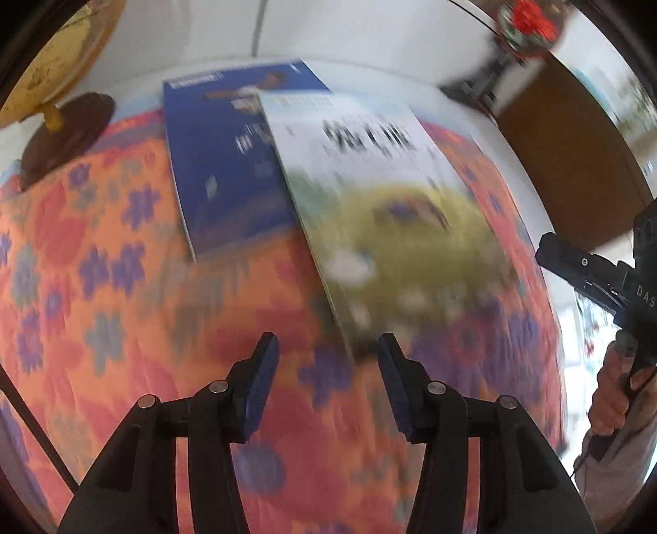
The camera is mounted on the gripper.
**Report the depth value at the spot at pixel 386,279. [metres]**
0.151

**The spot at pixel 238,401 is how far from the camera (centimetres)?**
6.9

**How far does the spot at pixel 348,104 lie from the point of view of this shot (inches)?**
8.0

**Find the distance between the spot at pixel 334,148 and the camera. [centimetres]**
17.5

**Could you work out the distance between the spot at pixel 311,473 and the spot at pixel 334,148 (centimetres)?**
21.8

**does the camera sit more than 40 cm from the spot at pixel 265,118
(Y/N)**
N

